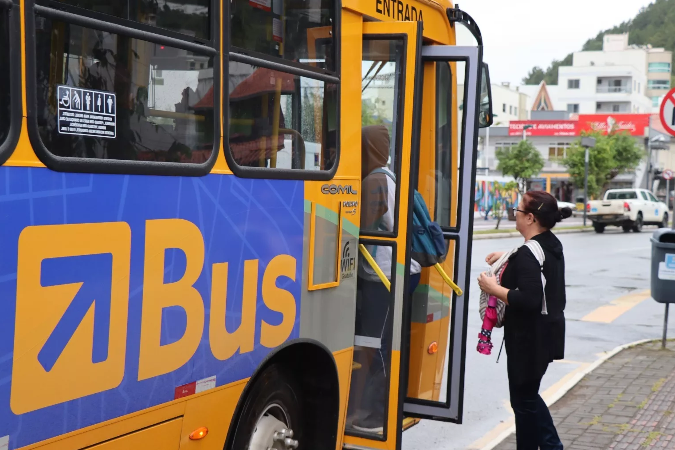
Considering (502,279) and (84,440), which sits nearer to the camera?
(84,440)

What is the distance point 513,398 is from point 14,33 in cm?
372

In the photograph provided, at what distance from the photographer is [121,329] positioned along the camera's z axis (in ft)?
9.60

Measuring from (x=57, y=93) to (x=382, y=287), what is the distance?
7.96ft

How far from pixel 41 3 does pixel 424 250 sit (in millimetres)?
2926

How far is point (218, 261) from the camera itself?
11.3ft

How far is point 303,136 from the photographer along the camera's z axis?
4088mm

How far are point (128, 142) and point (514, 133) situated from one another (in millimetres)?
76839

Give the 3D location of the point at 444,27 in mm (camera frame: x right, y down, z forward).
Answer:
(751, -1382, 5717)

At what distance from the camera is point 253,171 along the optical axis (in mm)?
3666

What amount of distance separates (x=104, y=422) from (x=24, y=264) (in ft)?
2.34

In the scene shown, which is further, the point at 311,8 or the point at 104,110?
the point at 311,8

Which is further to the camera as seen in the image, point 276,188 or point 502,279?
point 502,279

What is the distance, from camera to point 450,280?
5223mm

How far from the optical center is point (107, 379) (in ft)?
9.49

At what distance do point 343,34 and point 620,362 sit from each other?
5.81 meters

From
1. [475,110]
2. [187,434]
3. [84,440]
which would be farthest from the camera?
[475,110]

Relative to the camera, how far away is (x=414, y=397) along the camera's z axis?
559cm

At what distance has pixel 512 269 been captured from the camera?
5.01 metres

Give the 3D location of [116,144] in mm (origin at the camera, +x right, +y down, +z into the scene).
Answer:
(-792, -290, 2929)

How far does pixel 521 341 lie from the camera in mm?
4935

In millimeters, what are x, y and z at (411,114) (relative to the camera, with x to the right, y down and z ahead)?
(419, -624, 4603)

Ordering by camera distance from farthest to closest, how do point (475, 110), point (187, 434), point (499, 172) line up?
point (499, 172) → point (475, 110) → point (187, 434)
